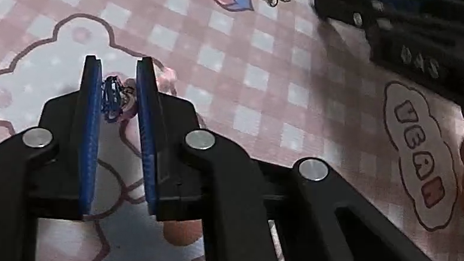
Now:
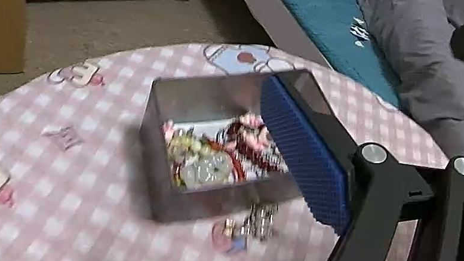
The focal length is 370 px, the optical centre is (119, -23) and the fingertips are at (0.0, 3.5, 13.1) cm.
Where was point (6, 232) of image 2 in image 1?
out of view
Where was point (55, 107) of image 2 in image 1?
out of view
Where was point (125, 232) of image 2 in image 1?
out of view
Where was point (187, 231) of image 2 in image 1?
out of view
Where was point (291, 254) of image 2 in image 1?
[311, 27]
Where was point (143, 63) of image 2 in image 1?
out of view
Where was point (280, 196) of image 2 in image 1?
out of view
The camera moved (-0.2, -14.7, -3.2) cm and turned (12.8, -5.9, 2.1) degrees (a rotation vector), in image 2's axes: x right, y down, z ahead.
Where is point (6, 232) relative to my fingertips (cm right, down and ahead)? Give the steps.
Same point in image 1: out of view, so can't triangulate
Estimated depth ≈ 20.7 cm
Right of the camera ≈ -8.0 cm
Down from the camera ≈ 18.1 cm
From the fingertips = (right, down, depth) − fingertips = (-8.0, 18.1, 20.7) − (0.0, 3.5, 13.1) = (-8.0, 14.6, 7.6) cm
Between the fingers? no
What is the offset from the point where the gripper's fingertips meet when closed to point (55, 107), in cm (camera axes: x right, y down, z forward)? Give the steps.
Same point in image 1: out of view, so can't triangulate
Estimated depth ≈ 31.0 cm
Right of the camera ≈ -5.7 cm
Down from the camera ≈ 11.5 cm
From the fingertips = (right, down, depth) − fingertips = (-5.7, 11.5, 31.0) − (0.0, 3.5, 13.1) = (-5.7, 8.0, 17.9) cm
Between the fingers? no
